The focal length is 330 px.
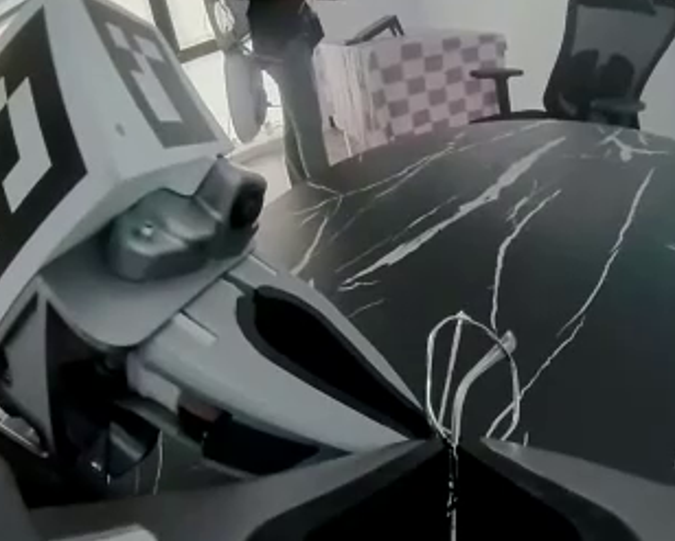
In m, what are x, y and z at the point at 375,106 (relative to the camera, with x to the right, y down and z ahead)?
(0.121, -0.644, 1.229)

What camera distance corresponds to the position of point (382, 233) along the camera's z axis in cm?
32.1

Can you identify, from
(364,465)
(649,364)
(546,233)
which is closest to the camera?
(364,465)

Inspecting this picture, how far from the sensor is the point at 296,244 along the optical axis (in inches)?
13.75

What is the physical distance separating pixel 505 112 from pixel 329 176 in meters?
1.283

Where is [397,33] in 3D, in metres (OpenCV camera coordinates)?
(0.213, -1.126, 1.372)

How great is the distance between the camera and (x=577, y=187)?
29.1 cm

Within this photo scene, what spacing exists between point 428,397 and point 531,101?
7.374ft

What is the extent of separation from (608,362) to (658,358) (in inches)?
1.48

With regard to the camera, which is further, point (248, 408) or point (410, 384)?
point (410, 384)

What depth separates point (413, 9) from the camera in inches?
96.27

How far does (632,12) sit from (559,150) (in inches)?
46.36

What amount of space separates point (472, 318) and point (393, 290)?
6.9cm

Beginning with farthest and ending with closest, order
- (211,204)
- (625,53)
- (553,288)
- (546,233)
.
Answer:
(625,53) > (546,233) > (553,288) > (211,204)

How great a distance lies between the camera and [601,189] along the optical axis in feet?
0.907

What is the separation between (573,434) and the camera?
0.135m

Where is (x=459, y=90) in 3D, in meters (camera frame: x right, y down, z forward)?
(0.484, -0.799, 1.268)

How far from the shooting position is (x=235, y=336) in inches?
4.15

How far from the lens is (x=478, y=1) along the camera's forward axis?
175.5cm

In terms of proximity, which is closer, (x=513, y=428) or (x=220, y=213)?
(x=220, y=213)

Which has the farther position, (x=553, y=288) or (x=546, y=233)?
(x=546, y=233)

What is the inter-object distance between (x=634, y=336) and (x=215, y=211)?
0.246 metres

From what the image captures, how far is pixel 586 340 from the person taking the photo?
0.169 meters
